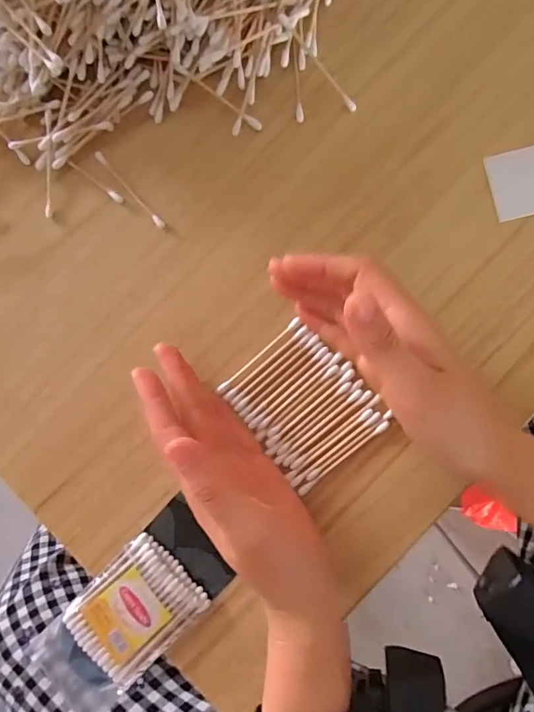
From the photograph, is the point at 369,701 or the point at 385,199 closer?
the point at 369,701

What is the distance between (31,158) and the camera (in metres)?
0.34

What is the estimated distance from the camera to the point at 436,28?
319 millimetres

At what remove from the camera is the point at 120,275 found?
0.33 metres

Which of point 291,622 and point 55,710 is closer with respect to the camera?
point 291,622

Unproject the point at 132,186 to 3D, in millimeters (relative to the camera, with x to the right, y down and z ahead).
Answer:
(-91, -114, 329)

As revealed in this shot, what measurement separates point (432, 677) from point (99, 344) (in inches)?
10.73

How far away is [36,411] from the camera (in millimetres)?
326

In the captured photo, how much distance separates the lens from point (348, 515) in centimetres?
29.9

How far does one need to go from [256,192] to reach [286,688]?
0.924 feet

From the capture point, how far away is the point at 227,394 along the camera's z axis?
310 mm

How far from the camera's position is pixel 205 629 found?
0.995 feet

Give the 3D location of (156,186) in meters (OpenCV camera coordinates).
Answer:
(-0.074, -0.114, 0.329)

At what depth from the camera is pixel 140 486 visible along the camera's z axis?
1.043ft

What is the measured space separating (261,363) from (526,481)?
6.29 inches

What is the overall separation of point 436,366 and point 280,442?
0.12m

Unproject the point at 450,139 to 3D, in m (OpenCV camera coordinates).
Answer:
(0.117, -0.138, 0.311)

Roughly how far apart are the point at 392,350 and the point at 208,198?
0.572ft

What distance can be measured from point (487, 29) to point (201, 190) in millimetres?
211

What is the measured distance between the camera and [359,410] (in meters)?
0.30

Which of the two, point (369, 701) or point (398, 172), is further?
point (398, 172)
